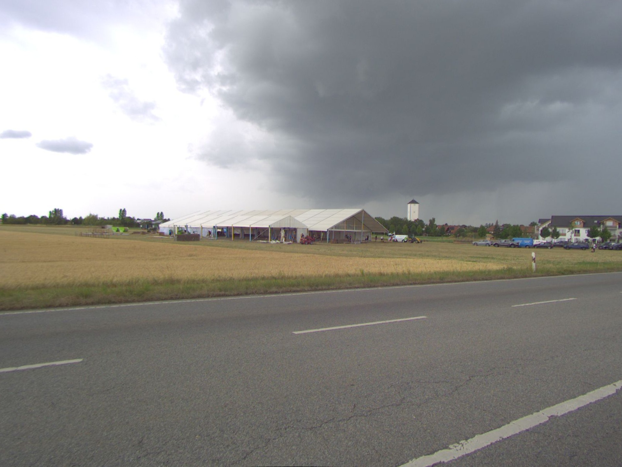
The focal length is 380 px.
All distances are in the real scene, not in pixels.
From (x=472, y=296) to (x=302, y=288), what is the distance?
4.52 metres

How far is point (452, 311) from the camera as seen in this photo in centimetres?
798

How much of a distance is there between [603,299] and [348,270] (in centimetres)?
884

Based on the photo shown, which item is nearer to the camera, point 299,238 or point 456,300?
point 456,300

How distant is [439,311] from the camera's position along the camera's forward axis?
26.1 feet

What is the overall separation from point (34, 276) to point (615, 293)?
55.7 feet

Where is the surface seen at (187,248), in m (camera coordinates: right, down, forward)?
(-10.98, 1.26, 33.42)

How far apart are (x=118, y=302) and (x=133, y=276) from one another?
418 cm

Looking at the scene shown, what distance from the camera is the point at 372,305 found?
8.54 m

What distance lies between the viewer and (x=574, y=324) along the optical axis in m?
6.89

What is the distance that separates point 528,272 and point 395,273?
7.06 metres

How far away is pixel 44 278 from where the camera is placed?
36.1 feet

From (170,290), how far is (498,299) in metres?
8.08

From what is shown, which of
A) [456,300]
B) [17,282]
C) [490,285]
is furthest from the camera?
[490,285]

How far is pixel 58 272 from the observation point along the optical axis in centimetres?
1179

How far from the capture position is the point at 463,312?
25.9 feet

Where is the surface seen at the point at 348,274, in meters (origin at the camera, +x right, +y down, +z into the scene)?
(1.43, 1.49, 14.66)

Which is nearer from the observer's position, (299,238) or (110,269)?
(110,269)

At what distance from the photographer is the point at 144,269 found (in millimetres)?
13755

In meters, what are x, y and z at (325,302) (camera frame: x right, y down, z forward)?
(0.33, 1.52, 8.73)

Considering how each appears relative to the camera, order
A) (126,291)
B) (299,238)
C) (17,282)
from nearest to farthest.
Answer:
(126,291) → (17,282) → (299,238)

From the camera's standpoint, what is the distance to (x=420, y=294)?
10.3m

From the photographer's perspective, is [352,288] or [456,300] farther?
[352,288]
